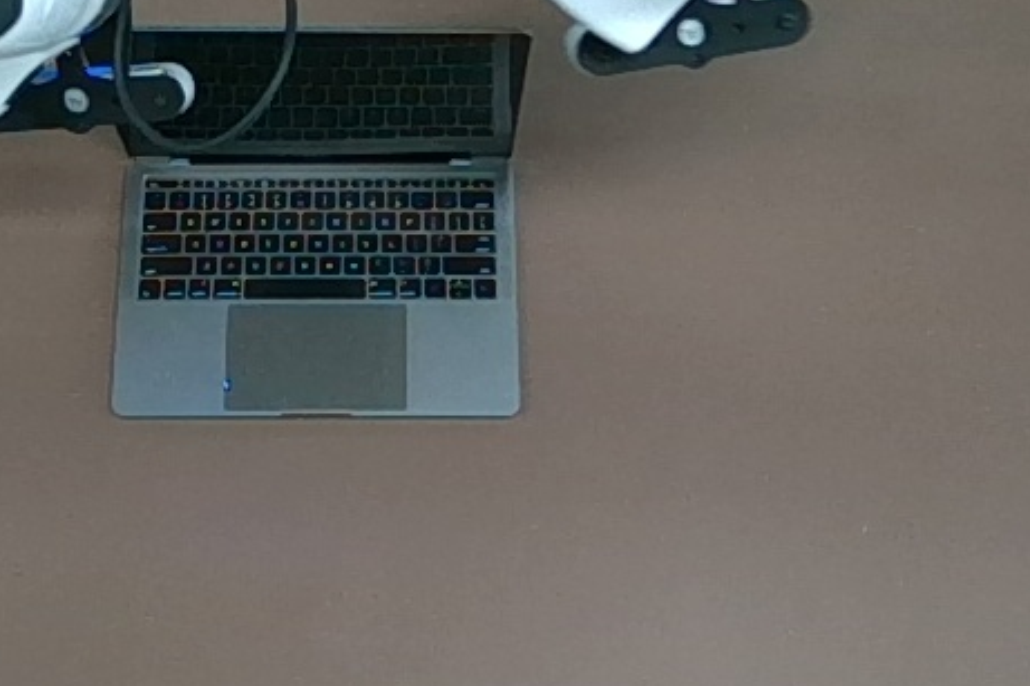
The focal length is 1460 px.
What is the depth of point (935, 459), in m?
1.083
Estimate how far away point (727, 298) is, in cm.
112.2
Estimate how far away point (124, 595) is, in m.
1.048
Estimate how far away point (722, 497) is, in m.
1.074
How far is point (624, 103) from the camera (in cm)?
117.8
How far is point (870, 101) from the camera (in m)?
1.180
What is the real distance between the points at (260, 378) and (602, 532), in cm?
27.7
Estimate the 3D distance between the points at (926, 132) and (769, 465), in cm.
31.3
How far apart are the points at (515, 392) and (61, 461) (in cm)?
34.1
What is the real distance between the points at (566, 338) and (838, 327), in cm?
20.9
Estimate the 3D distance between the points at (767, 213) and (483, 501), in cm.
32.5
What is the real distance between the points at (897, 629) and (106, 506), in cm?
57.8
